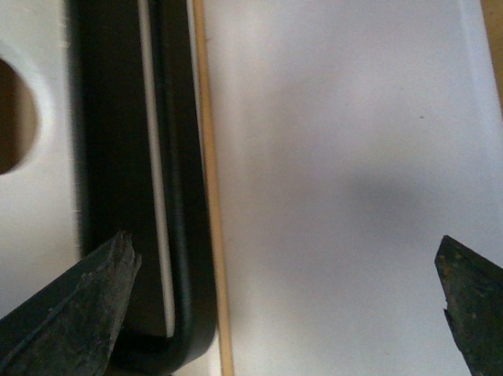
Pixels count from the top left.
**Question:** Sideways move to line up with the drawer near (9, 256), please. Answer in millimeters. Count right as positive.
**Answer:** -76

